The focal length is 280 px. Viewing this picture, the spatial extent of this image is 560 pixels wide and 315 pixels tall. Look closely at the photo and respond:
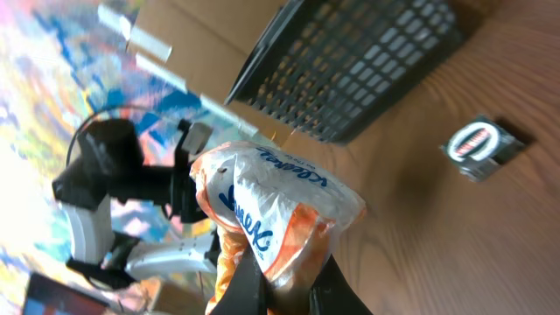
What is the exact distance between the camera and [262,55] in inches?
19.19

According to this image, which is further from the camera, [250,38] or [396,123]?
[250,38]

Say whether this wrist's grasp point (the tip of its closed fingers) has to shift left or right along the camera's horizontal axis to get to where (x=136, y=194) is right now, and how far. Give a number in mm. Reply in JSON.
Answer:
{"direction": "left", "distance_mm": 206}

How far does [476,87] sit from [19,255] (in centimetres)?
196.1

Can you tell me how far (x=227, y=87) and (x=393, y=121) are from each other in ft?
1.890

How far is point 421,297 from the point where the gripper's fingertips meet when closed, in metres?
0.307

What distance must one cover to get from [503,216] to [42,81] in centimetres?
124.8

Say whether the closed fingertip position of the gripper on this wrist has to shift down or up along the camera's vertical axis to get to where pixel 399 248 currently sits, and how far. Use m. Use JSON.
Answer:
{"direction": "down", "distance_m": 0.089}

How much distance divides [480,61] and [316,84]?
261mm

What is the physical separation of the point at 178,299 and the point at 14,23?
129.4 cm

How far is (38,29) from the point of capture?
2.785 ft

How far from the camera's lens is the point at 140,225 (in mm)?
1300

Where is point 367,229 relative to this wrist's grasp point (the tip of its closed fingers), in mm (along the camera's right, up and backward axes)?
(142, -82, -354)

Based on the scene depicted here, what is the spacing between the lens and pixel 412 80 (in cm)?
52.9

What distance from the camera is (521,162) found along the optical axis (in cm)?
30.5

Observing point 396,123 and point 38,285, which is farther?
point 38,285

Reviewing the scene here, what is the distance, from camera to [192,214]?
1.222ft

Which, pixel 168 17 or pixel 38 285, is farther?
pixel 38 285

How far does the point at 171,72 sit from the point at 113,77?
7.98 inches

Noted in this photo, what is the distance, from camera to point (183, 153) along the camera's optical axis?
393mm

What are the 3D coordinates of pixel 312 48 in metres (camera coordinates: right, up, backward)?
(0.061, 0.186, -0.489)

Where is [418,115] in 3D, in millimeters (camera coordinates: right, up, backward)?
(243, 69, -486)

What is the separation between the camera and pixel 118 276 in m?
0.557

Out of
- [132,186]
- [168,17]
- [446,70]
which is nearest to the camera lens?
[132,186]

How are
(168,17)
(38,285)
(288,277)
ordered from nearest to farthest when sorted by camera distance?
1. (288,277)
2. (168,17)
3. (38,285)

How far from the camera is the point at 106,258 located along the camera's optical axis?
1.829 feet

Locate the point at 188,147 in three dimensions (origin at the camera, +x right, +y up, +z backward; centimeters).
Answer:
(-12.3, 1.2, -39.3)
